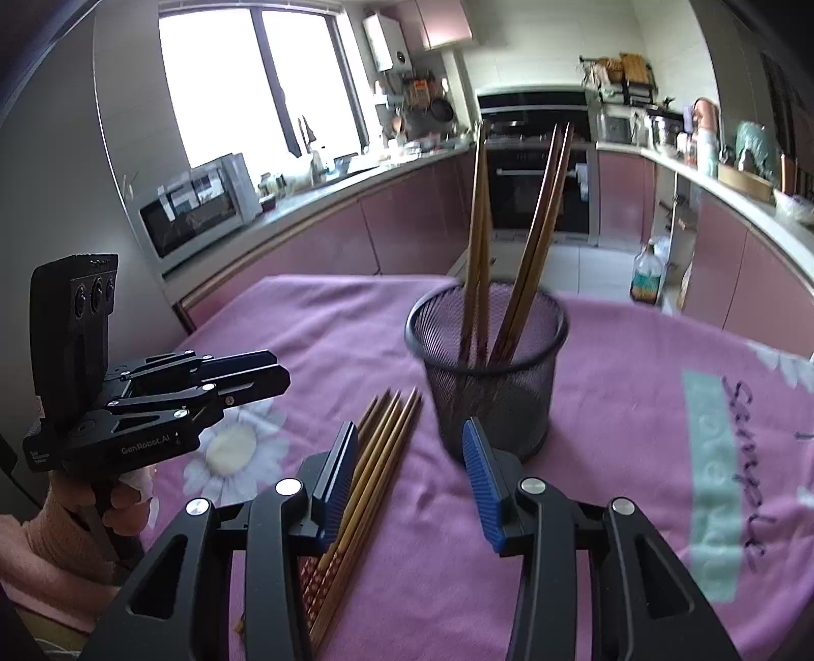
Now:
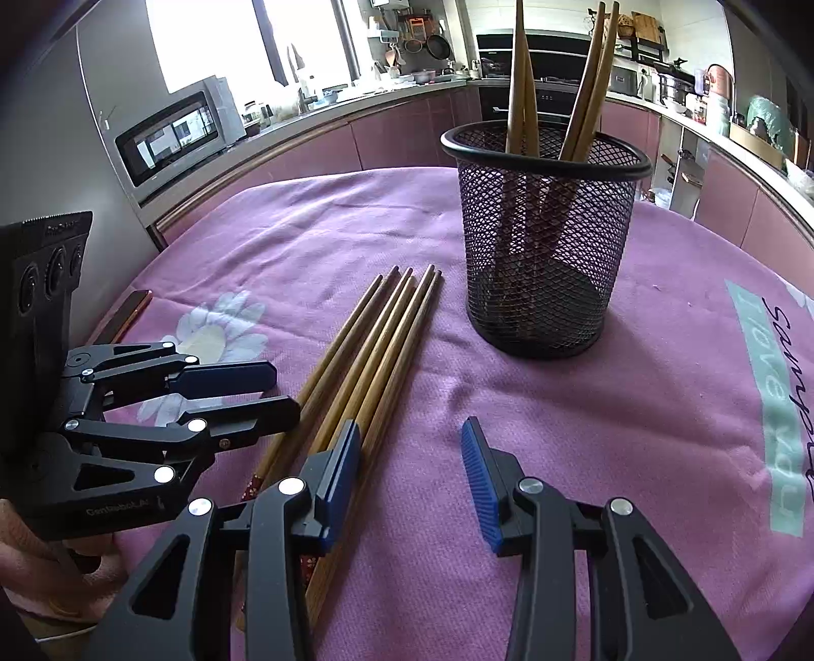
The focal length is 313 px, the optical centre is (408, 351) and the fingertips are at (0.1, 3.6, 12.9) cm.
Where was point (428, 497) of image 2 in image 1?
[399, 565]
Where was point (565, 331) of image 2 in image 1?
[512, 445]
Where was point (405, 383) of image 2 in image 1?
[387, 488]
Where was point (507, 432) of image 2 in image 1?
[456, 526]
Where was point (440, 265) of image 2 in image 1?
[422, 388]
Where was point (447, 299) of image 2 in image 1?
[424, 421]
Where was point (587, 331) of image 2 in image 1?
[530, 446]
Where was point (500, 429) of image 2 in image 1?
[450, 524]
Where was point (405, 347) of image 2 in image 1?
[390, 459]
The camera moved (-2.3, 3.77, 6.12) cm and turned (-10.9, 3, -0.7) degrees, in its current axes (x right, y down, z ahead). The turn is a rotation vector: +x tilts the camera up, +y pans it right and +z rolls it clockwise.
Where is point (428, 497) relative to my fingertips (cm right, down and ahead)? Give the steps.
In image 1: (399, 565)
Lens distortion: too large to triangulate
Estimated depth ≈ 11.1 cm
Right of the camera ≈ 0.8 cm
Down from the camera ≈ 5.6 cm
From the fingertips = (right, down, depth) - fingertips = (0.8, 5.6, 11.1) - (0.1, 3.6, 12.9) = (0.7, 2.0, -1.8) cm
Between the fingers? maybe
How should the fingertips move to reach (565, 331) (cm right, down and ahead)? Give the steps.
In image 1: (512, 445)
Lens distortion: too large to triangulate
Estimated depth ≈ 12.9 cm
Right of the camera ≈ 7.2 cm
Down from the camera ≈ -0.9 cm
From the fingertips = (right, down, depth) - fingertips = (7.2, -0.9, 12.9) - (0.1, 3.6, 12.9) = (7.1, -4.5, 0.0) cm
Between the fingers? no
